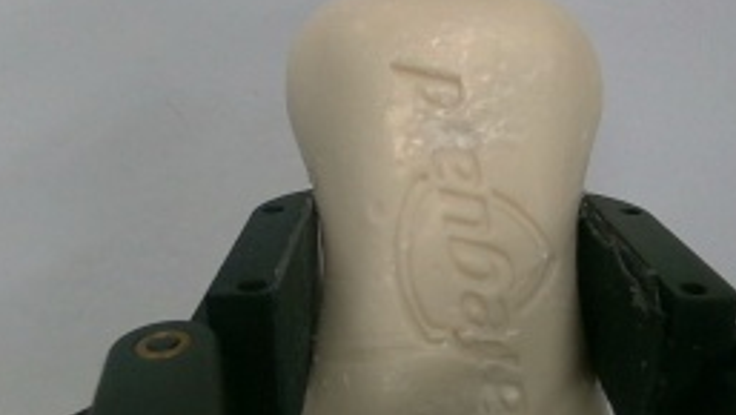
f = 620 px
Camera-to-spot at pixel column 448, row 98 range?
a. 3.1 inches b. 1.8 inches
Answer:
a. 3.1 inches
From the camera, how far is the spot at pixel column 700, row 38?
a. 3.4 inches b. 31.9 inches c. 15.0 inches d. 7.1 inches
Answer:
d. 7.1 inches
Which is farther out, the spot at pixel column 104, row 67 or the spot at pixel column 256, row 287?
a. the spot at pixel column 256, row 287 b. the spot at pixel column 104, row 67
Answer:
b. the spot at pixel column 104, row 67
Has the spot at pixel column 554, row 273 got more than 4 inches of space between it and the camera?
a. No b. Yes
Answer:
a. No
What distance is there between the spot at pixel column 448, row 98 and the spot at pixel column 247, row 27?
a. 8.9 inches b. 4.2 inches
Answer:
b. 4.2 inches
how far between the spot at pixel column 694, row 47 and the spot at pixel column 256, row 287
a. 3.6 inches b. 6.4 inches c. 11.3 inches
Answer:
b. 6.4 inches
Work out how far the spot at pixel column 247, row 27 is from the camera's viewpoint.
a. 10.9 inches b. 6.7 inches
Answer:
b. 6.7 inches
